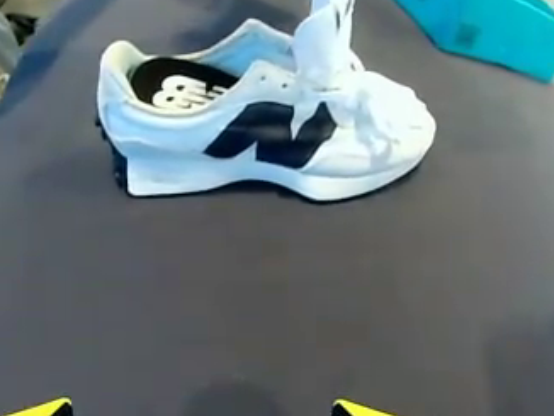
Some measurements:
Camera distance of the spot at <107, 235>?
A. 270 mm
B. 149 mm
A
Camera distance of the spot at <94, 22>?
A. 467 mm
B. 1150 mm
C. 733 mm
A
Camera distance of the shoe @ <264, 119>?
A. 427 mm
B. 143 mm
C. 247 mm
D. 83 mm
C
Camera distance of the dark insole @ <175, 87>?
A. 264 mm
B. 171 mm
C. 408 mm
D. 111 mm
A
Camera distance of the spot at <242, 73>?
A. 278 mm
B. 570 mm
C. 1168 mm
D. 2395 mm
A
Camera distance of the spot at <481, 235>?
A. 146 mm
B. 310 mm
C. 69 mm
B
